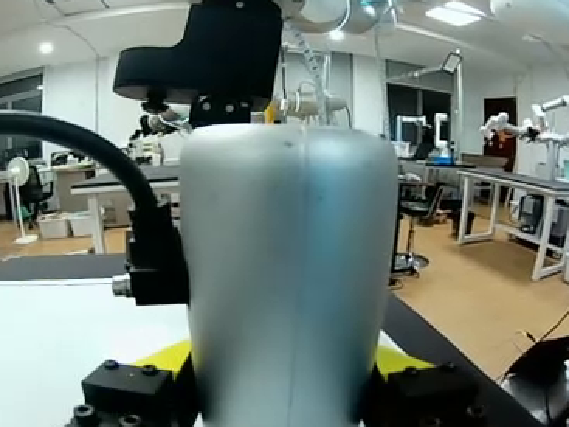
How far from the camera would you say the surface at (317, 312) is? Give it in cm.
About 7.2 centimetres.
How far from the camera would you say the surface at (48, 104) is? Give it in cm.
About 415.8 centimetres.
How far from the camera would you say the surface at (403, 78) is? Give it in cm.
About 507.3 centimetres.
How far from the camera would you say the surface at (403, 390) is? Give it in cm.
About 7.2 centimetres.
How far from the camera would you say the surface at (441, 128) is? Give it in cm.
About 426.2 centimetres.
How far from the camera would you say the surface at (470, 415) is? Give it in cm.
About 6.2 centimetres.
